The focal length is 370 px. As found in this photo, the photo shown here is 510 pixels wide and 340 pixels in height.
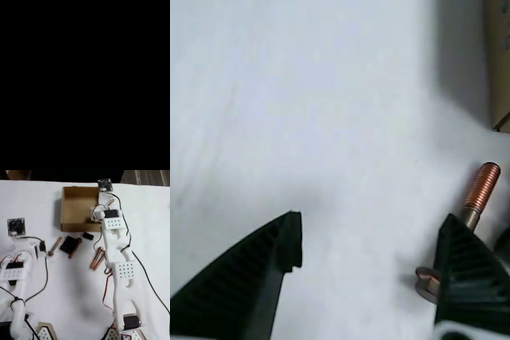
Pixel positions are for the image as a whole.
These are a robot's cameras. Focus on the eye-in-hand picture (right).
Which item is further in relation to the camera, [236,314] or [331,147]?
[331,147]

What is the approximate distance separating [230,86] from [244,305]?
149 millimetres

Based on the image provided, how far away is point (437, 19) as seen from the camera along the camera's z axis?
0.785 feet

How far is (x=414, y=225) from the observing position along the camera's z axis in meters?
0.19

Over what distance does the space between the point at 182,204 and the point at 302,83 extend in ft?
0.30

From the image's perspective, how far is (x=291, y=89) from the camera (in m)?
0.21

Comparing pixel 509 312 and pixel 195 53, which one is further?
pixel 195 53

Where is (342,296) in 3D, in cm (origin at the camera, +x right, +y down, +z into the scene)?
(0.1, 5.8, 17.4)

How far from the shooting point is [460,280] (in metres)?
0.10

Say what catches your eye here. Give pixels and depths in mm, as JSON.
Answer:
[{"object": "loose bolt", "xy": [478, 187], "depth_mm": 194}]

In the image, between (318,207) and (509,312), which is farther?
(318,207)

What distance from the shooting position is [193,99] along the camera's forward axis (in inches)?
8.06

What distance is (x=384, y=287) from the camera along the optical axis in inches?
6.98

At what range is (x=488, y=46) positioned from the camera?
230 mm

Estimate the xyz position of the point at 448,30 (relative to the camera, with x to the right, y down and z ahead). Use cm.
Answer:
(6.7, -8.7, 23.7)

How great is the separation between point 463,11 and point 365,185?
13.6 cm

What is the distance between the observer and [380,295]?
0.18 meters

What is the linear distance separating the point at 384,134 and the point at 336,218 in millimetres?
55
